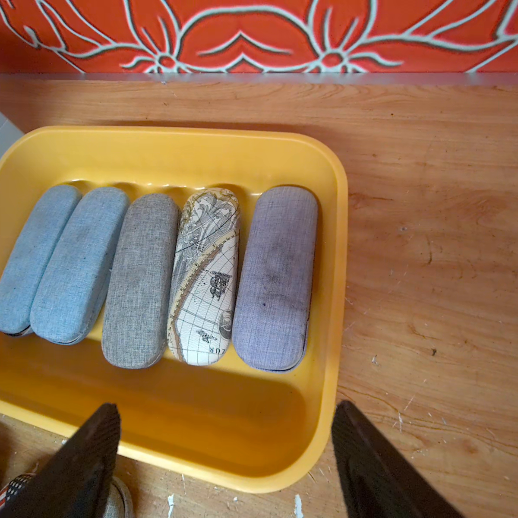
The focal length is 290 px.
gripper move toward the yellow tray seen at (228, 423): Left 1 mm / down 142 mm / forward 98 mm
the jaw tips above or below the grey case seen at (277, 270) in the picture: Below
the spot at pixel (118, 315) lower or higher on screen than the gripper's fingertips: Higher
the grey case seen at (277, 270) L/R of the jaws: Right
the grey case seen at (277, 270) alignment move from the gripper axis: Right 40 mm / down 35 mm
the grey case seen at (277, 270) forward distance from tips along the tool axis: 153 mm
